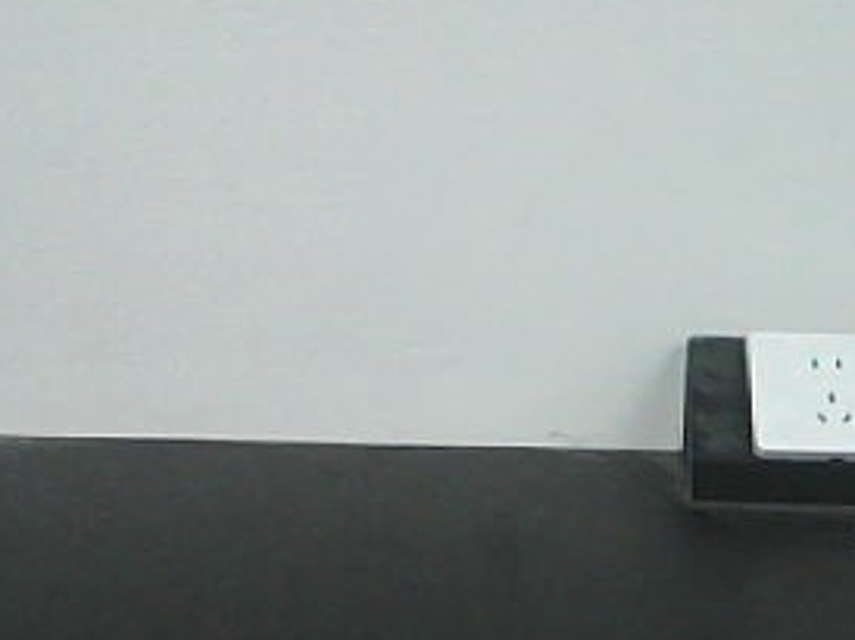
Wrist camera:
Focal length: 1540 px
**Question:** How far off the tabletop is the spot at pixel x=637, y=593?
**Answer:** approximately 0.0 in

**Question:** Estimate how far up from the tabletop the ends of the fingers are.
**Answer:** approximately 7.9 in

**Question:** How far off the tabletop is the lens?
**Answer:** approximately 10.5 in

